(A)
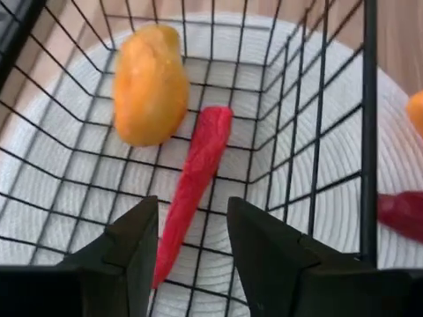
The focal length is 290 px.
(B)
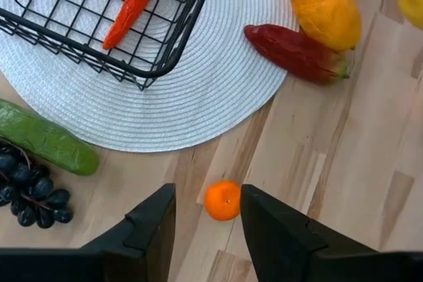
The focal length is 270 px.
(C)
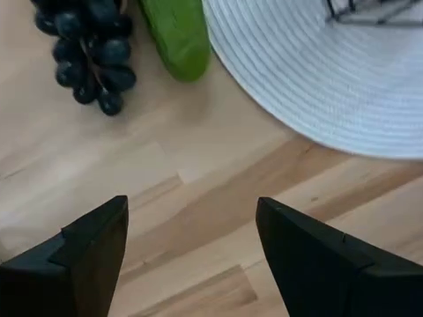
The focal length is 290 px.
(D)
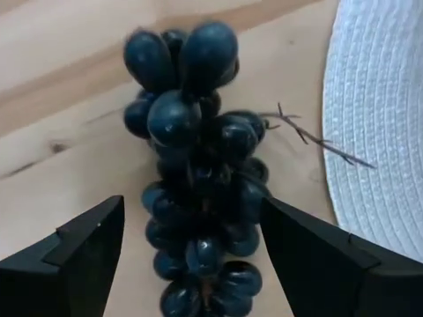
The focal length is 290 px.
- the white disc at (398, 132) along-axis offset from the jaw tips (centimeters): 5.1
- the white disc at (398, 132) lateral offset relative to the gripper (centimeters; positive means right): +11.1
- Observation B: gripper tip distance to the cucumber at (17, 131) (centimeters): 22.9
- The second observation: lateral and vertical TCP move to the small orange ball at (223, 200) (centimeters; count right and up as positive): (+2.5, -8.8)
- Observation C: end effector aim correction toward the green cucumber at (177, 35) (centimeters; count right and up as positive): (-0.7, +6.8)
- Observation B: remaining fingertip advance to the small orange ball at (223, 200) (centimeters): 14.6
